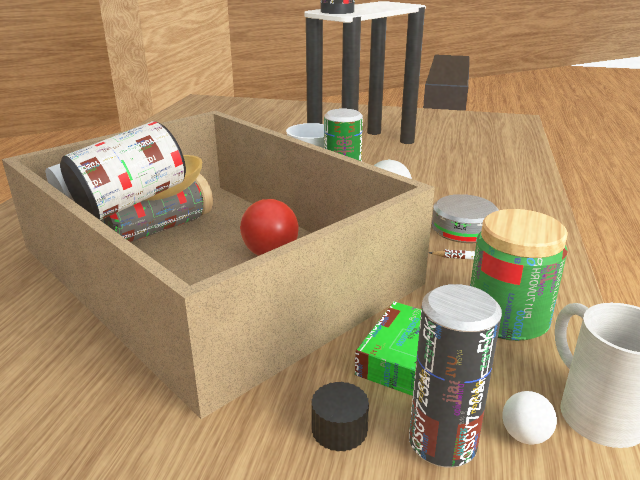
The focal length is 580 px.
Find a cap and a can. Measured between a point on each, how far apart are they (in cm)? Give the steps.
Cap: at (340, 416), depth ≈ 44.0 cm
Can: at (123, 169), depth ≈ 58.6 cm
Difference in the image plane ≈ 29.7 cm
Depth difference = 58.6 - 44.0 = 14.6 cm
Straight-line distance = √(difference in the image plane² + depth difference²) = √(29.7² + 14.6²) = 33.1 cm
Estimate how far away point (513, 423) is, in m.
0.441
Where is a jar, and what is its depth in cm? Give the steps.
Position in the image: (520, 269)
Edge pixels: (500, 337), (529, 211)
Span in the image = √((529 - 500)² + (337 - 211)²) = 129 px
Real span ≈ 12.6 cm
Distance = focal length · real span / span in the image = 580 · 12.6 / 129 = 56.7 cm
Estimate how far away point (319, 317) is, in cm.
54.2
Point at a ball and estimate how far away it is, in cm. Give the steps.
Position in the image: (529, 417)
Edge pixels: (511, 435), (547, 400)
Span in the image = √((547 - 511)² + (435 - 400)²) = 50 px
Real span ≈ 3.8 cm
Distance = focal length · real span / span in the image = 580 · 3.8 / 50 = 44.1 cm
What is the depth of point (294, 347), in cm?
53.1
